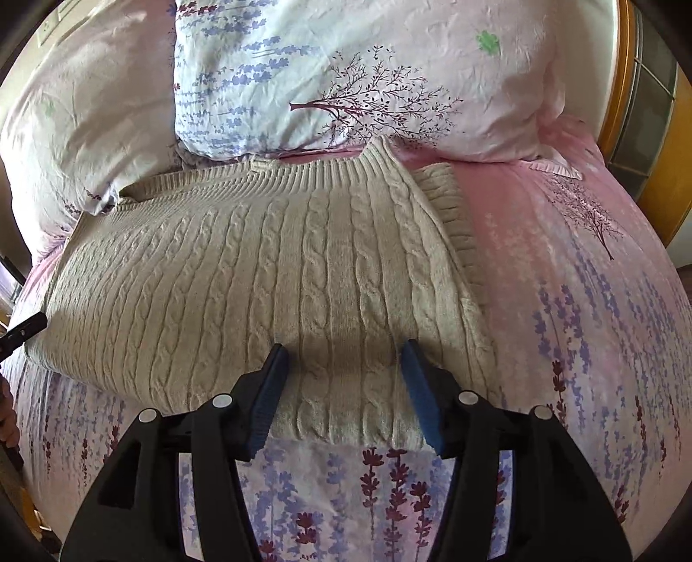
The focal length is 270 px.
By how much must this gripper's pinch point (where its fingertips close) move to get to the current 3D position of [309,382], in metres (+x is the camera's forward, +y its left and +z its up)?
(-0.021, 0.016, -0.007)

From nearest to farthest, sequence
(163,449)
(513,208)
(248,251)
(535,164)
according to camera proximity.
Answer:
(163,449)
(248,251)
(513,208)
(535,164)

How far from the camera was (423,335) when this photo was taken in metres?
0.113

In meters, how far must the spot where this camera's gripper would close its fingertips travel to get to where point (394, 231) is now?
0.071

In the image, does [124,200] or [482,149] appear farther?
[124,200]

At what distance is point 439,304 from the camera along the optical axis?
0.388 feet

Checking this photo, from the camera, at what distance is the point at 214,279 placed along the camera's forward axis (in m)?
0.143

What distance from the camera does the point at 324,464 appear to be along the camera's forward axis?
0.343ft

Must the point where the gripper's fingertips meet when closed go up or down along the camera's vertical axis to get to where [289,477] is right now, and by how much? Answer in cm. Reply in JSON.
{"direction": "down", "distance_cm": 5.8}

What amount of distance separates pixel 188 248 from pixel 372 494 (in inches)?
7.25

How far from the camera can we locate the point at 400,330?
0.116 m

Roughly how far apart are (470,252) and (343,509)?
0.494 ft

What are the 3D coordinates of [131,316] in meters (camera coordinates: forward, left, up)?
(0.131, 0.138, -0.023)

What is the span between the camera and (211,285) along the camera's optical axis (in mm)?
141

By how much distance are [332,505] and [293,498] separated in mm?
19

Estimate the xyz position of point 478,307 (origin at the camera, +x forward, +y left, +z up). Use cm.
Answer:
(11.6, -6.4, -1.3)

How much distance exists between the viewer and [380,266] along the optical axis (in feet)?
0.443

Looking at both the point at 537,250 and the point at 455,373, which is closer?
the point at 455,373

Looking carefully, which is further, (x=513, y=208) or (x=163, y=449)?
(x=513, y=208)

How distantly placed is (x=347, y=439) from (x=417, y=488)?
0.045 metres

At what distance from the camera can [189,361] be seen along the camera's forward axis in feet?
0.386

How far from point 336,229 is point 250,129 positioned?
0.494 ft

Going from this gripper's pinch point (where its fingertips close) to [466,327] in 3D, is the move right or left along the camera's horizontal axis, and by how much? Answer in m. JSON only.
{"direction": "right", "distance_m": 0.053}

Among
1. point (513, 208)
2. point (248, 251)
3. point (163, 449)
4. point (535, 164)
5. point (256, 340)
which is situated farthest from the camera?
point (535, 164)

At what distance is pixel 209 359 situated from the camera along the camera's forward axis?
0.118 m

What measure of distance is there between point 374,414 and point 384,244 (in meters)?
0.086

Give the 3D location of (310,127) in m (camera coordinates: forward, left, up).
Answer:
(0.212, 0.031, 0.138)
